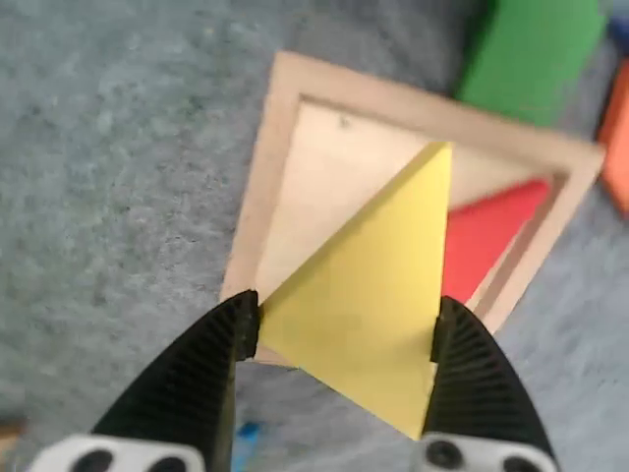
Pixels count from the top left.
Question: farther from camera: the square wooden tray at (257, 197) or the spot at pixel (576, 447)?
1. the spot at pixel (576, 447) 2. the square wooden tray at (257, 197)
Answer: 1.

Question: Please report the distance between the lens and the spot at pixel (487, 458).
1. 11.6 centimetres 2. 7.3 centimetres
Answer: 2.

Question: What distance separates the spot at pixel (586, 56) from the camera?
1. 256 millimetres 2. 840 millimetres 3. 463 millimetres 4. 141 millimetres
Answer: 4.

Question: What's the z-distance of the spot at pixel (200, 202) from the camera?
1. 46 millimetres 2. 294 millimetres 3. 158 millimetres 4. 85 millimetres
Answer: 3.

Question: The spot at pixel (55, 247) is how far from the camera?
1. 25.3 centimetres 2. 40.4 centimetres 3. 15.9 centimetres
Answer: 3.

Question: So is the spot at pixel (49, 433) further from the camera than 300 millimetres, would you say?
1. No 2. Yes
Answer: 1.

